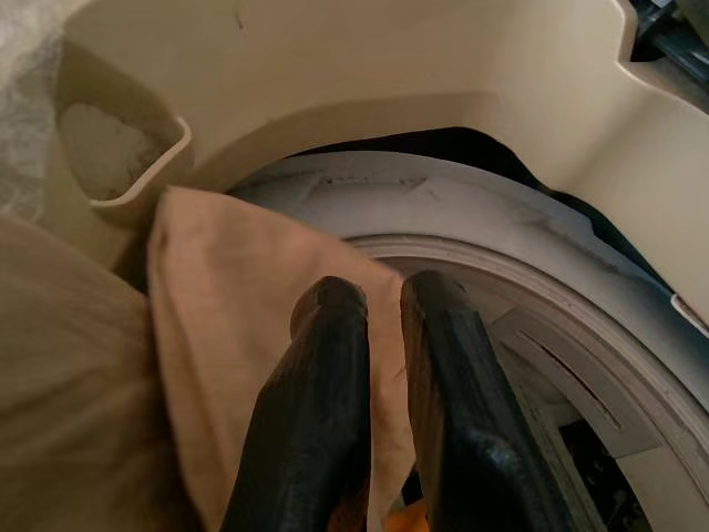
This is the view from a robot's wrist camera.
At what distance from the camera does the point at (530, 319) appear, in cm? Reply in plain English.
Relative to the camera, the point at (530, 319) sits at a depth of 33.1 centimeters.

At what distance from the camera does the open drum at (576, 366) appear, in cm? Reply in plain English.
Relative to the camera, the open drum at (576, 366) sits at a depth of 33.5 centimeters.

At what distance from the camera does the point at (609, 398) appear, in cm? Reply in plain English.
Relative to the camera, the point at (609, 398) sits at a depth of 33.0 centimeters.

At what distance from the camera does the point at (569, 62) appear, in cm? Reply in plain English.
Relative to the camera, the point at (569, 62) sits at a depth of 21.7 centimeters.

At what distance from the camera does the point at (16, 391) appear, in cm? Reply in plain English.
Relative to the camera, the point at (16, 391) sits at a depth of 10.1 centimeters.

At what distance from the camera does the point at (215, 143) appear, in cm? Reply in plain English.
Relative to the camera, the point at (215, 143) sits at a depth of 21.6 centimeters.

